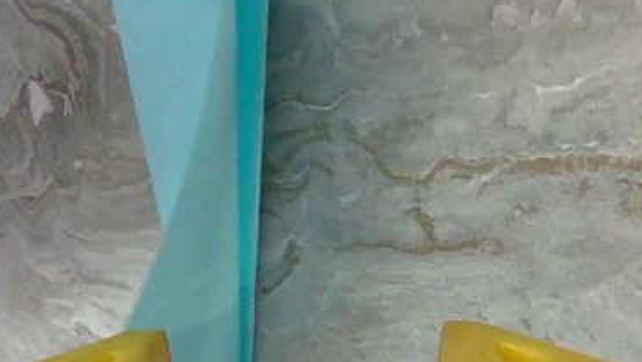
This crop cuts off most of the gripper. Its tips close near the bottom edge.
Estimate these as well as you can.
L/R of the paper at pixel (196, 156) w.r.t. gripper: left
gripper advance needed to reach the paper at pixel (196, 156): 0.10 meters
